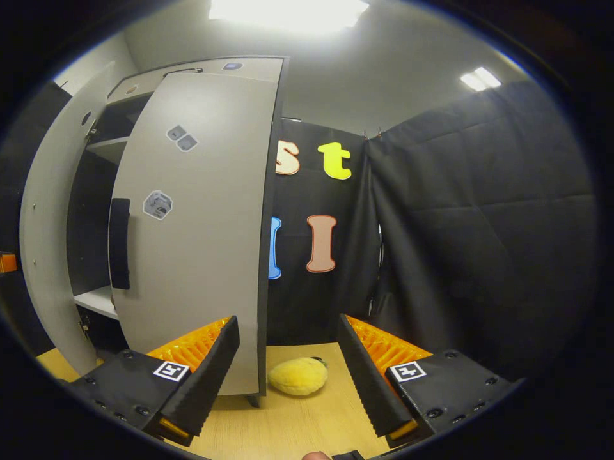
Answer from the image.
Looking through the camera, pixel 435,116 is about 72.6cm away.
Relative to the camera, pixel 148,129 sits at a depth of 22.3cm.
The distance of pixel 242,324 from pixel 148,129 is about 40.7cm.
In the depth comparison of pixel 242,324 and pixel 442,201, the closer one is pixel 242,324.
The depth gap between pixel 145,337 and the farther pixel 322,108 is 94.6cm.
